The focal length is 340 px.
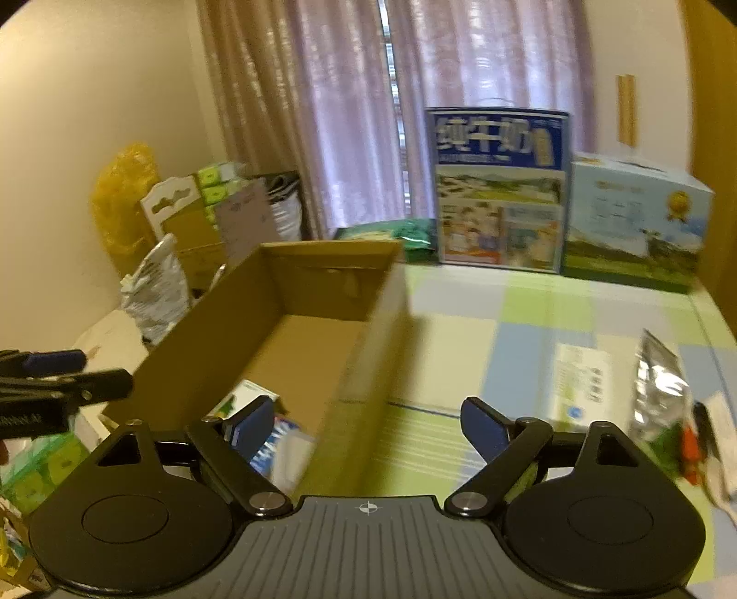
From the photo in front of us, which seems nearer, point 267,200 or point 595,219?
point 595,219

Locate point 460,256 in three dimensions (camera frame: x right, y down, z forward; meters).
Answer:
(0.162, -0.109, 0.586)

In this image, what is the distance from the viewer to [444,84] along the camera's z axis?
3.782ft

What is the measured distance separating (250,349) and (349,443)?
261 mm

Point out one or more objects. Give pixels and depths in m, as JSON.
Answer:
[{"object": "white packet", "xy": [583, 383], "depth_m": 0.320}]

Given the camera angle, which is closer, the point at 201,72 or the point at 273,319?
the point at 273,319

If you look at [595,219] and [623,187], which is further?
[595,219]

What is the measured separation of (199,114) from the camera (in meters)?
1.53

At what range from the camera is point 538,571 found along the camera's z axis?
0.120 ft

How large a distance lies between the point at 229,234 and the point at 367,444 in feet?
3.33

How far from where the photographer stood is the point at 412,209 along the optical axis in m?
1.54

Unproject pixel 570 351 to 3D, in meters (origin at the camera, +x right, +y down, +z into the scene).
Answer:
(0.242, 0.039, 0.360)

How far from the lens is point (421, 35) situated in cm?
102.9

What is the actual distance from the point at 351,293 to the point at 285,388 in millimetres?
158

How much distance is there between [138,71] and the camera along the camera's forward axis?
1077 millimetres

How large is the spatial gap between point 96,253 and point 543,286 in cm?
168.3

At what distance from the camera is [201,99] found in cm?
149.7

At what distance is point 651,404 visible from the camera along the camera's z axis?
0.26 metres
